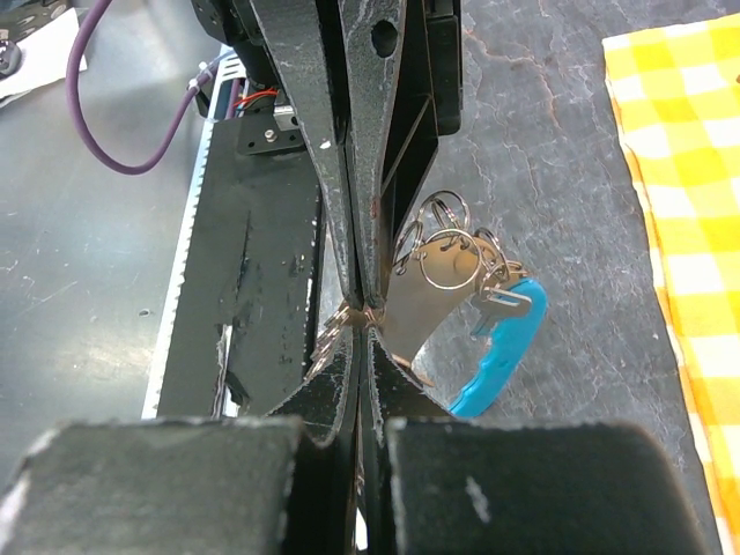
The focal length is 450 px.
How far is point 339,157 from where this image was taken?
13.7cm

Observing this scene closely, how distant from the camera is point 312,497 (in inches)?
1.74

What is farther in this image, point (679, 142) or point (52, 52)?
point (52, 52)

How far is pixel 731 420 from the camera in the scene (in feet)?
0.772

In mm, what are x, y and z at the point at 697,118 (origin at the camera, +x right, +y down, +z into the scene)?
(229, -111, 310)

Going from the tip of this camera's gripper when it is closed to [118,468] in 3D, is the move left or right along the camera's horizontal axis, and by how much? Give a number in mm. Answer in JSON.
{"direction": "left", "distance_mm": 16}

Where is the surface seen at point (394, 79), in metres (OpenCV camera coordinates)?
(0.008, -0.057, 0.129)

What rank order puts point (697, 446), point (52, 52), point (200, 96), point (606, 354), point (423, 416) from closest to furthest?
point (423, 416) → point (697, 446) → point (606, 354) → point (200, 96) → point (52, 52)

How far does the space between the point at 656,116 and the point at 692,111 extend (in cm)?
2.2

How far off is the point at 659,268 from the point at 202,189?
0.363m

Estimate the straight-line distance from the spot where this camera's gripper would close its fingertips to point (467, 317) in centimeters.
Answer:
16.9

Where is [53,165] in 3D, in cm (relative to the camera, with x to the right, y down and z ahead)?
(-33.8, -12.1, 48.1)

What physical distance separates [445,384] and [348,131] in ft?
0.652

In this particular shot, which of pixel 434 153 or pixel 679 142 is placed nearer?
pixel 434 153

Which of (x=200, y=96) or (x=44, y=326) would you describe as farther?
(x=200, y=96)

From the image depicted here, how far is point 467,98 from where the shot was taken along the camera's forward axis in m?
0.375

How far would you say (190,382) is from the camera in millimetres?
334

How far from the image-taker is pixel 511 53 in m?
0.382

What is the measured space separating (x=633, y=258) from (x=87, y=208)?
1.560 feet

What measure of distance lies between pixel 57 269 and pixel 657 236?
0.491 meters

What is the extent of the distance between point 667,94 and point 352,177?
12.01 inches

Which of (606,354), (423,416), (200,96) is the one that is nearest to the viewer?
(423,416)

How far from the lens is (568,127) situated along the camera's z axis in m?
0.340

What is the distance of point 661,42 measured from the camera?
0.338m

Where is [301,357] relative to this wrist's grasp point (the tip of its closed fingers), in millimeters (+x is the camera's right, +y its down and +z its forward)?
(-46, 36, 173)

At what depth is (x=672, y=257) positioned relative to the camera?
0.276m

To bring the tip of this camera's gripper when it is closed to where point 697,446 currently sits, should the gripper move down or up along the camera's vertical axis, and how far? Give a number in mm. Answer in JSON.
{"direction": "down", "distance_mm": 69}
